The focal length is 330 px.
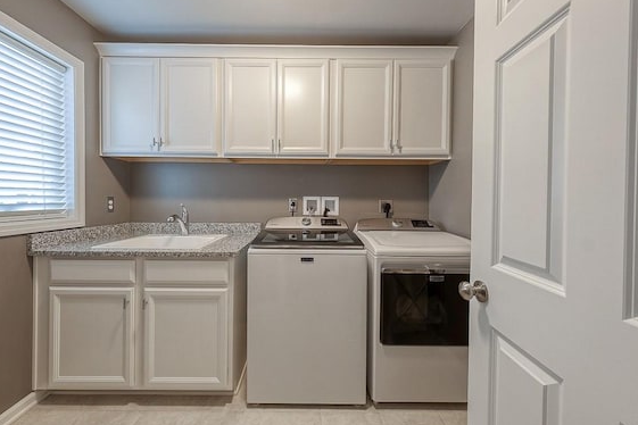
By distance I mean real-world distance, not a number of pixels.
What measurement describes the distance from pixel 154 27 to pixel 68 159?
1023 mm

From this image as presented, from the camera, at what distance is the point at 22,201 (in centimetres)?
164

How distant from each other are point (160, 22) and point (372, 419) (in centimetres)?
267

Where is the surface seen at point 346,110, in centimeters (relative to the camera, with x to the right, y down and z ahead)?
(18, -70, 222)

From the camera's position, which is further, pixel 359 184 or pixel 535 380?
pixel 359 184

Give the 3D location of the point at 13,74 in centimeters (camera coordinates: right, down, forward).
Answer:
(-154, -70, 155)

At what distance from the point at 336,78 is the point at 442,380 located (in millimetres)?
1921

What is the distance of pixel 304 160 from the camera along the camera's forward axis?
2379mm

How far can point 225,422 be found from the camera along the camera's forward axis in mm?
1700

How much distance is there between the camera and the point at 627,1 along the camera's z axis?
0.47 m

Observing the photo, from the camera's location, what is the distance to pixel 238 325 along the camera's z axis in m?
1.92

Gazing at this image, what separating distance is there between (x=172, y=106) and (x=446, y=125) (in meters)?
1.87

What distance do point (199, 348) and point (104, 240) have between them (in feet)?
3.27

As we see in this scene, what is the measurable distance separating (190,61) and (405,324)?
2.11 metres

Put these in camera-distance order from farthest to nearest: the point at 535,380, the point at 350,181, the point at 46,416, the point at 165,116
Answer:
the point at 350,181, the point at 165,116, the point at 46,416, the point at 535,380

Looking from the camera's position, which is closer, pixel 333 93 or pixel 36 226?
pixel 36 226

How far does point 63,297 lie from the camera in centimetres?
172

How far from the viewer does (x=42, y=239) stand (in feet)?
5.58

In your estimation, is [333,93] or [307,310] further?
[333,93]

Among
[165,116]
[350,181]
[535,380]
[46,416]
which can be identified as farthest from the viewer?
[350,181]

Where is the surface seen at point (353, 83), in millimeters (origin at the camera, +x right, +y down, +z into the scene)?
(225, -877, 2206)

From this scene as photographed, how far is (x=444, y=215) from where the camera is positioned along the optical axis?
94.5 inches

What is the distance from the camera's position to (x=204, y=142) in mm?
2179
